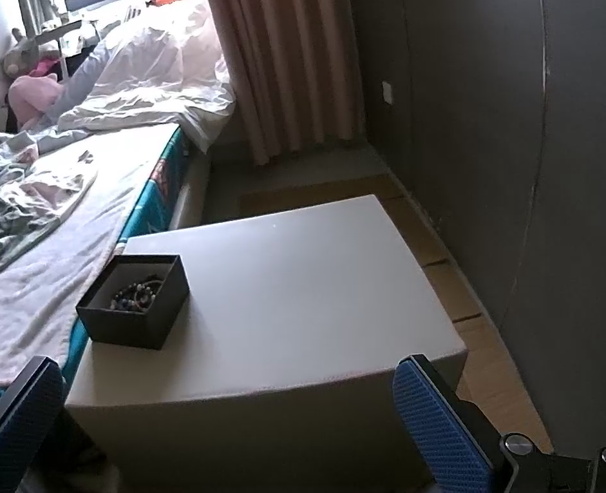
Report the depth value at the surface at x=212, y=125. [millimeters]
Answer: The camera is 1476 millimeters from the surface at x=212, y=125.
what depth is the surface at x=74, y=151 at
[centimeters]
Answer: It's about 121.2 centimeters away.
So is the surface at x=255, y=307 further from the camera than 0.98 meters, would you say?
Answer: no
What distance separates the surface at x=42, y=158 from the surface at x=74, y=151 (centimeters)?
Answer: About 17.2 centimeters, straight-line.
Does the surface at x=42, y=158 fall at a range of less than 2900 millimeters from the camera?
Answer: yes
